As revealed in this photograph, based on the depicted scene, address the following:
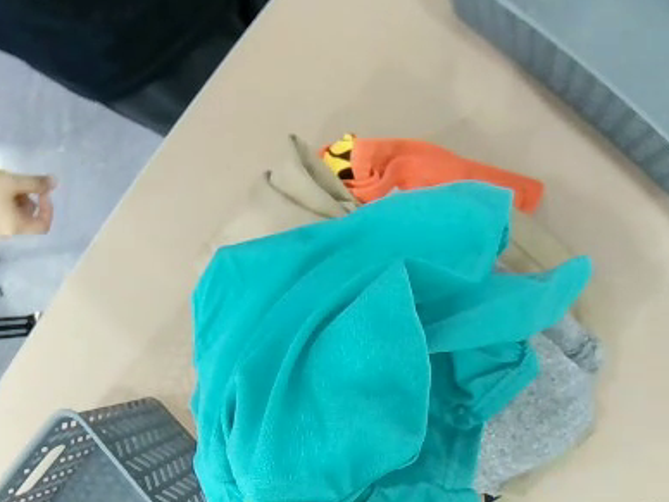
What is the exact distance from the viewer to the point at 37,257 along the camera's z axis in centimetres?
158.3

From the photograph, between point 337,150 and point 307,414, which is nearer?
point 307,414

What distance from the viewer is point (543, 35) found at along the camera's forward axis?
36.6 centimetres

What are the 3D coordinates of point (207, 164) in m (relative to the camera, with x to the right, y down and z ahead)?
(-0.114, -0.079, 0.553)

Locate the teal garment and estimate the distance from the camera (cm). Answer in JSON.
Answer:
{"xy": [345, 382], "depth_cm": 13.3}

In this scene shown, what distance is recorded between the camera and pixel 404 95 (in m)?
0.513

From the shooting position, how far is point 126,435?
1.550 ft

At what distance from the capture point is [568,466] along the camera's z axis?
0.477 meters

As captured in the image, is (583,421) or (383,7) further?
(383,7)

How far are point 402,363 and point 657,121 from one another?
43.1cm

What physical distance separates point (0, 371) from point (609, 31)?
1.757 metres

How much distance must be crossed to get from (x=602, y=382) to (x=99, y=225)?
4.440 ft

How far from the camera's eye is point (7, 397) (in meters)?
0.608

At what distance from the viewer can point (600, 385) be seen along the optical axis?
1.551 ft

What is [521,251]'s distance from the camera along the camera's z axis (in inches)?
17.43

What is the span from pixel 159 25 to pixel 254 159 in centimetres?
17.9

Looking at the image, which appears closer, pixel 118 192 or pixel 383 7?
pixel 383 7

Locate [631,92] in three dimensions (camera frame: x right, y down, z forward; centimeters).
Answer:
(24.6, -13.3, 46.5)
